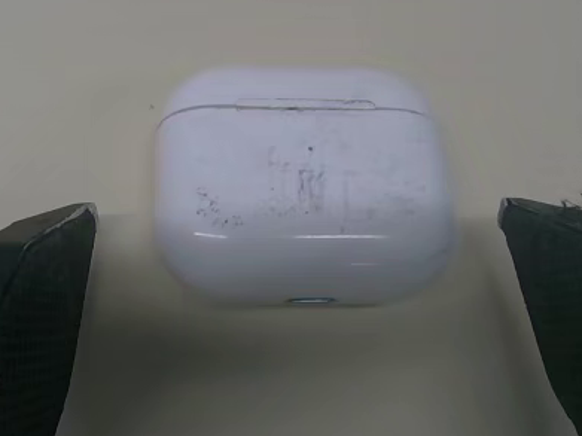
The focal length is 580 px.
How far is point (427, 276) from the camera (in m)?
0.09
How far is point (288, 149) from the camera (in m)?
0.10
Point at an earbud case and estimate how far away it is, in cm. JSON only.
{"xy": [298, 185], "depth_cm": 9.2}
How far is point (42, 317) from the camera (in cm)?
7.5
